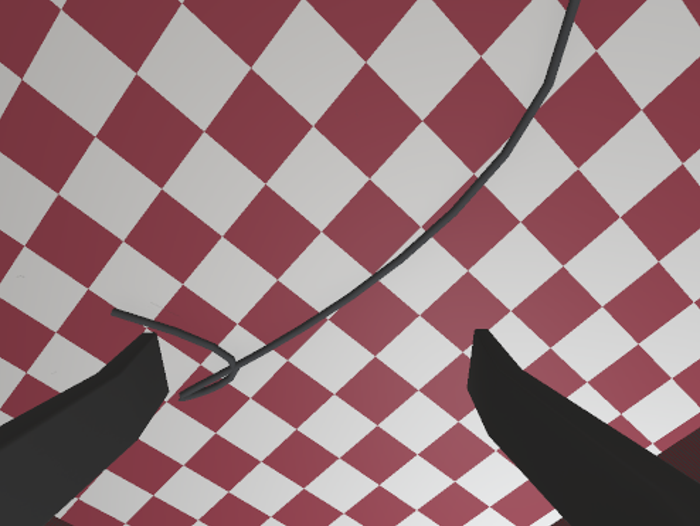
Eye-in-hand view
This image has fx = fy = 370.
Query: Taking the spot at pixel (505,43) as the reference, how far behind it is the spot at pixel (63,257) in depth in centimetres? No need to be exact. Answer in a sentence.
Result: That's about 4cm.
Query: What depth does the camera see the spot at pixel (74,37) at in centimetres? No need to be exact. Tell me briefly.
Result: Somewhere near 17cm.
Query: Would the spot at pixel (509,336) be more than 10cm from the camera in this shot? Answer yes or no.
Result: Yes.
Query: Estimate the camera's range to the spot at pixel (629,73). Report lengths in centimetres. No need to be exact. Tell me briefly.
Result: About 17cm.
Query: What distance is the spot at pixel (0,302) from the camera at in centimetres? No need to be exact. Answer in a sentence.
Result: It's 21cm away.
Query: Is the spot at pixel (544,240) at less than 30cm from the camera? Answer yes or no.
Result: Yes.
